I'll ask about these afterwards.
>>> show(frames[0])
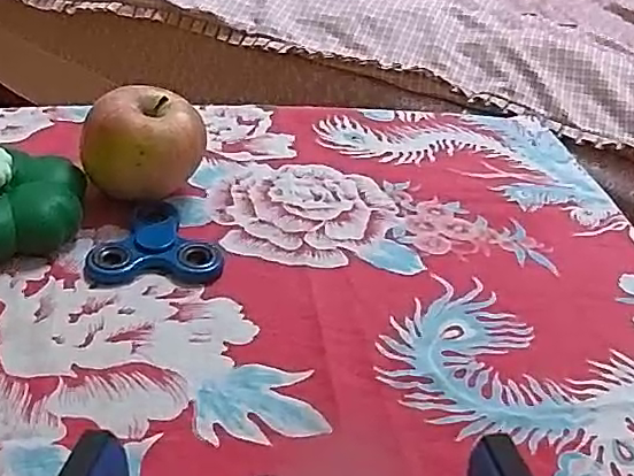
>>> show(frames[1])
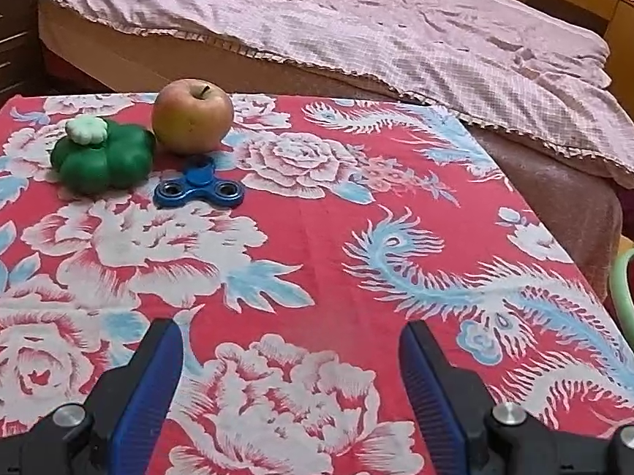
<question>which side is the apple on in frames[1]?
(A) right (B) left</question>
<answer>(B) left</answer>
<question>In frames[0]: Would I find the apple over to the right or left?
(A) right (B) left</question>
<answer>(B) left</answer>
